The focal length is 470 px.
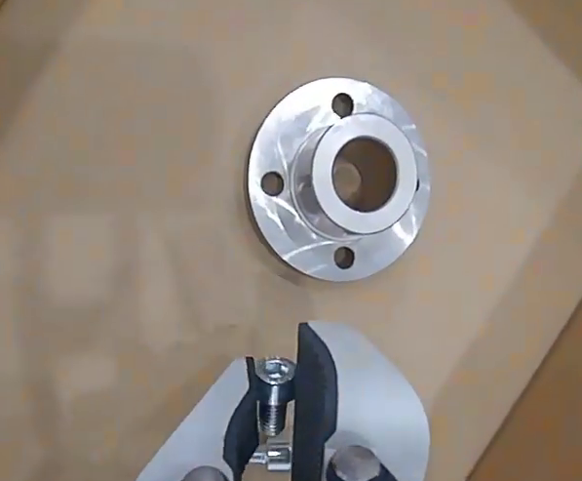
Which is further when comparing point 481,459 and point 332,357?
point 481,459

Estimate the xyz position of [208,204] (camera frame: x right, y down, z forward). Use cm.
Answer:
(-2.4, -0.9, 13.8)

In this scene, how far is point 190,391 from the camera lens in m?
0.137

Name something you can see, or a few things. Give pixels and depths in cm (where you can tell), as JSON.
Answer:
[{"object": "flanged hub", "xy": [340, 190]}, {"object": "small bolt", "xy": [273, 402], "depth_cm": 10.7}]

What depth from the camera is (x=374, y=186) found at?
0.143 metres

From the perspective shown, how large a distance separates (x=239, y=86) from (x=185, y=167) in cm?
2.7

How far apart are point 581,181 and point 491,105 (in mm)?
43

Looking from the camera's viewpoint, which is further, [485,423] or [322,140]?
[485,423]

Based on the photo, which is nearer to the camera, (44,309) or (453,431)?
(44,309)

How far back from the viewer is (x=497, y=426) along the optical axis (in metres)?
0.159

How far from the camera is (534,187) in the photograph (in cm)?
16.0

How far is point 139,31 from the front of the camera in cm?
13.5

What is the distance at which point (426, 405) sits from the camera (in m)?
0.153

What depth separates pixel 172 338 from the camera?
13.6 cm

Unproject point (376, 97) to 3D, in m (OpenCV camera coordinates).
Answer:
(0.025, -0.041, 0.146)

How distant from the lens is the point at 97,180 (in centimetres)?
13.2

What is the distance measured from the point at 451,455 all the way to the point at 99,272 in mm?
131

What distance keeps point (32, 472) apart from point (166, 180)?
0.093 metres
